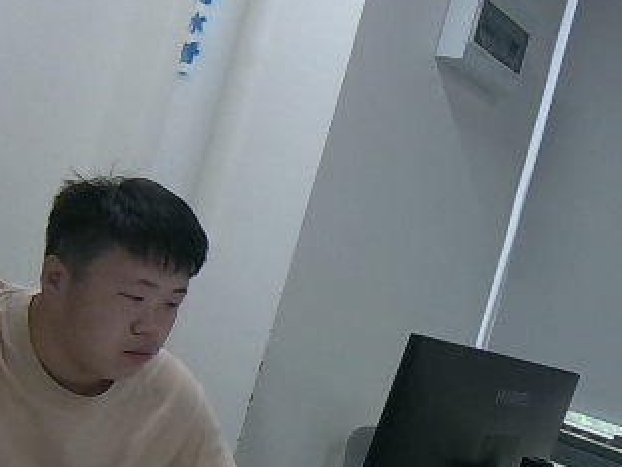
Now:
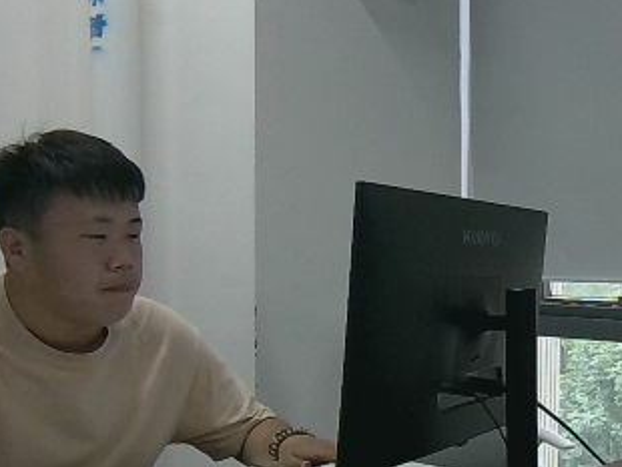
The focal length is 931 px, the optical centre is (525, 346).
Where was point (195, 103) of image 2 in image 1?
[261, 150]
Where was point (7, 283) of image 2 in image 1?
[32, 307]
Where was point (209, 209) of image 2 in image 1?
[244, 254]
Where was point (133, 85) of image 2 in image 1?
[206, 116]
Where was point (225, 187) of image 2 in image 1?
[266, 238]
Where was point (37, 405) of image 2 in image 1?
[22, 435]
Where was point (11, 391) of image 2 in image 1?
[1, 416]
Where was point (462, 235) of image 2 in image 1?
[496, 393]
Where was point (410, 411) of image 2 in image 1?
out of view
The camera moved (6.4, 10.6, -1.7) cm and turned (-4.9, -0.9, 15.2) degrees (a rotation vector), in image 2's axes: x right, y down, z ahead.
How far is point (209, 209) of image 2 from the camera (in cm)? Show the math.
Same point in image 1: (244, 254)
Lens distortion: small
Corrected for the turn = (244, 254) rotated by (4.9, 0.9, -15.2) degrees = (233, 250)
Disparity in y = 250 − 209 = 41 px
Pixels from centre = 250 − 346 = -96 px
Depth = (focal length × move down − pixels from centre × move ahead) ÷ disparity = (931 × 10.6 − (-96) × (-1.7)) ÷ 41 = (9868.6 − 163.2) ÷ 41 = 9705.4 ÷ 41 = 236.7 cm
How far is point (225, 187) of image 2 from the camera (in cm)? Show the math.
Same point in image 1: (266, 238)
Lens distortion: small
Corrected for the turn = (266, 238) rotated by (4.9, 0.9, -15.2) degrees = (249, 229)
Disparity in y = 229 − 187 = 42 px
Pixels from centre = 229 − 346 = -117 px
Depth = (focal length × move down − pixels from centre × move ahead) ÷ disparity = (931 × 10.6 − (-117) × (-1.7)) ÷ 42 = (9868.6 − 198.9) ÷ 42 = 9669.7 ÷ 42 = 230.2 cm
